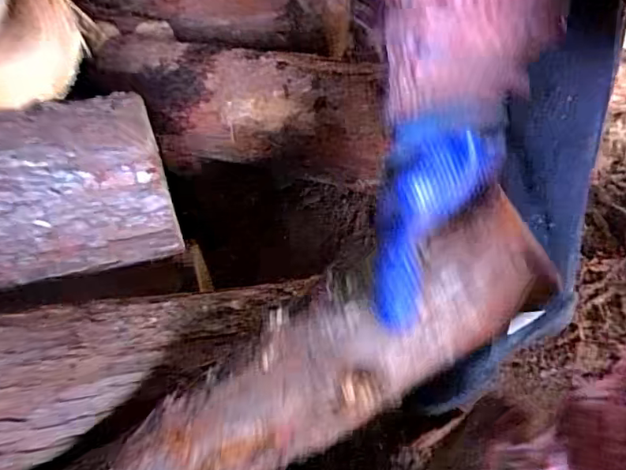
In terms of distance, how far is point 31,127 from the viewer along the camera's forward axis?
511mm

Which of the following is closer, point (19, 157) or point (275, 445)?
point (275, 445)

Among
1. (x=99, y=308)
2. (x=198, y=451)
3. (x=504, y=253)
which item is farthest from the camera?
(x=99, y=308)

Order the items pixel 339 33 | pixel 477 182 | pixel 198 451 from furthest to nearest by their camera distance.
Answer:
pixel 339 33, pixel 198 451, pixel 477 182

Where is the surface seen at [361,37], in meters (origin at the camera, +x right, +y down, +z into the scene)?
(0.106, -0.407, 1.194)

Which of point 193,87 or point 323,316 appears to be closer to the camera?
point 323,316

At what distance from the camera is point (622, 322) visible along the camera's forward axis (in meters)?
0.59

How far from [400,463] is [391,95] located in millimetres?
352

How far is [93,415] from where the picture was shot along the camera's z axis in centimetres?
43.0

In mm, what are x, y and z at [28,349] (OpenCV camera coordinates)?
(-217, 90, 441)

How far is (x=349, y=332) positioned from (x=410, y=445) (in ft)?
0.89

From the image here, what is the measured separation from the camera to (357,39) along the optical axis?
1192 mm

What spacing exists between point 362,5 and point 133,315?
93.2 cm

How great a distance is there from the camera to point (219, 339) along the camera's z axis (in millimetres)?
448

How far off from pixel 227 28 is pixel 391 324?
1.03 metres

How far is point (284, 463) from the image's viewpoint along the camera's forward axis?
33.5 cm

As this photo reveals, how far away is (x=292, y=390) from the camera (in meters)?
0.31

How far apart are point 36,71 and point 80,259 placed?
169mm

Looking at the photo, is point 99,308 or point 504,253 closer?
point 504,253

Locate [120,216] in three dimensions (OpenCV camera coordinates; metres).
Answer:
(-0.168, -0.014, 0.512)

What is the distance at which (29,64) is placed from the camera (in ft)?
1.75

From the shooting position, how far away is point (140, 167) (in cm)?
50.7

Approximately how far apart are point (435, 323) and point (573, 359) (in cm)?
35.9
